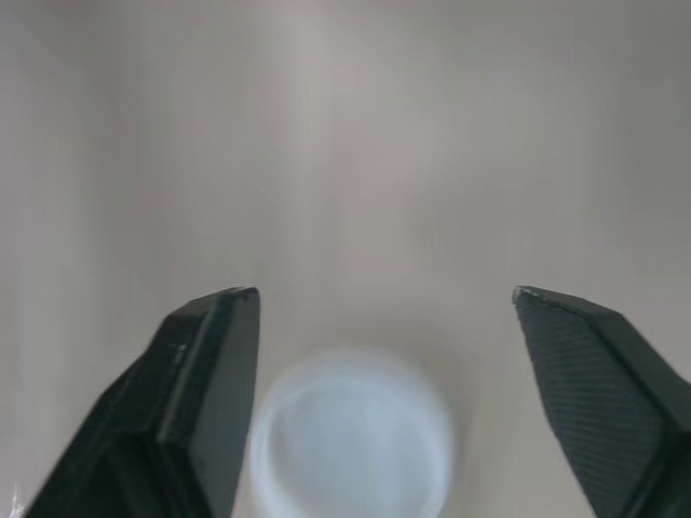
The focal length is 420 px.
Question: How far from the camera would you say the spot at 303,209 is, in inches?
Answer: approx. 6.0 in

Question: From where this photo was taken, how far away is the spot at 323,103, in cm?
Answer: approx. 15.5 cm

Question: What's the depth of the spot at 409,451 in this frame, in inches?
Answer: approx. 5.3 in

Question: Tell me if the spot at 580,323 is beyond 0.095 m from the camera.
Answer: no

